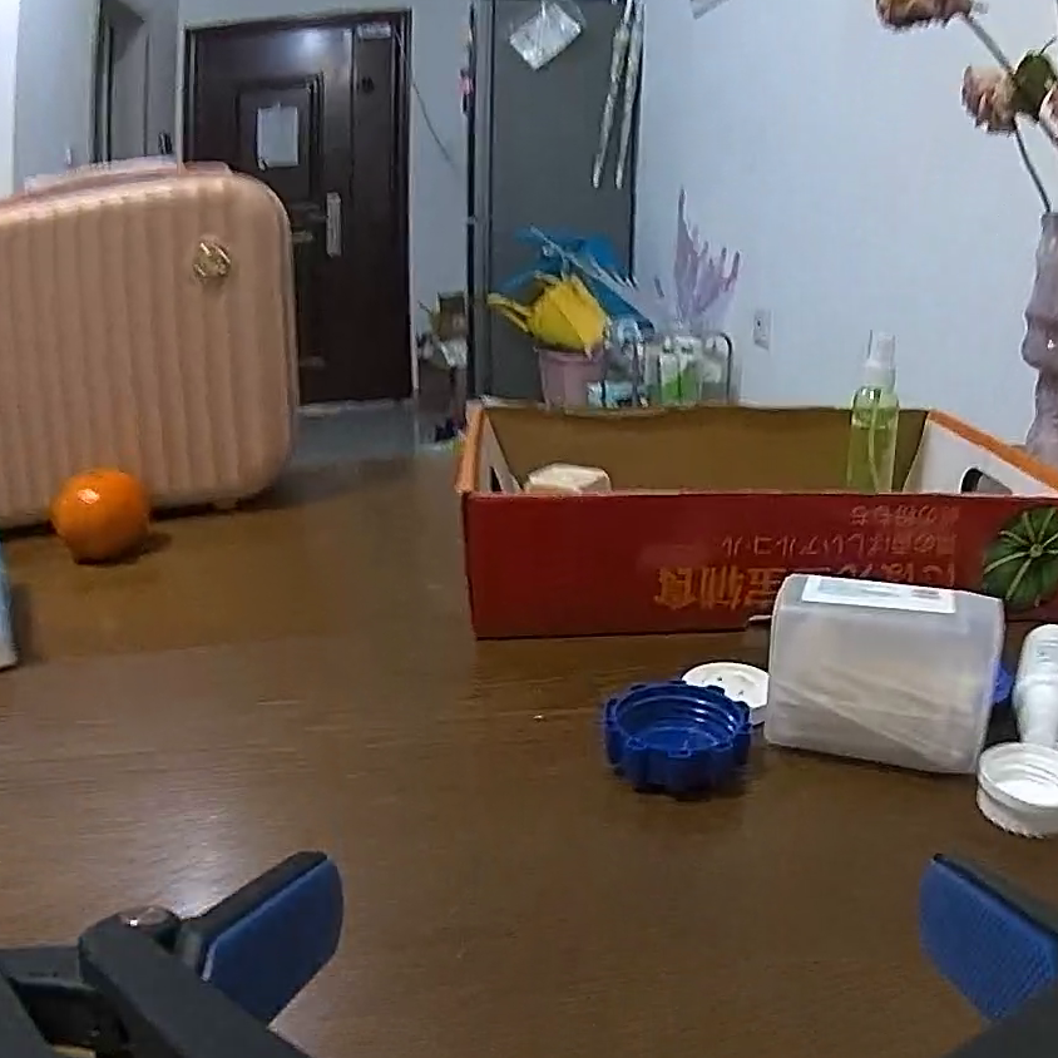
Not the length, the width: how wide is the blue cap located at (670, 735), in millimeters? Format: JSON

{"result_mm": 52}

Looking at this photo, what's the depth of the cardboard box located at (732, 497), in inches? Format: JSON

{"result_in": 16.7}

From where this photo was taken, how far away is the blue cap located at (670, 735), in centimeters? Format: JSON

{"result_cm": 33.9}

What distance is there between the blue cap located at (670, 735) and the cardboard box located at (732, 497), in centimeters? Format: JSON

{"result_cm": 13.5}

